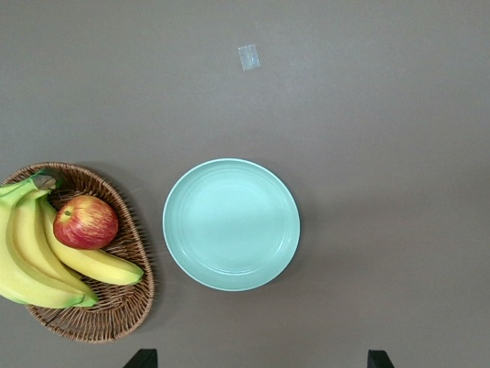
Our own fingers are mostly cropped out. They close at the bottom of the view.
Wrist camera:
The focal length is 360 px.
Prompt: How deep is the plate at (231,217) relative to the fingertips, in the gripper's pointing direction?
Response: About 370mm

Prompt: Say whether the arm needs to shift left or right to align with the small pale scrap at (248,52).
Response: Left

Prompt: For alignment with the plate at (231,217), how much vertical motion in the tool frame does the gripper need?
Response: Up: 39mm

Prompt: Compared with the jaws, is the plate at (231,217) on the left or the right?
Response: Left

Prompt: How far in front of the end effector tip, along its axis, is the small pale scrap at (248,52)?
Response: About 338mm

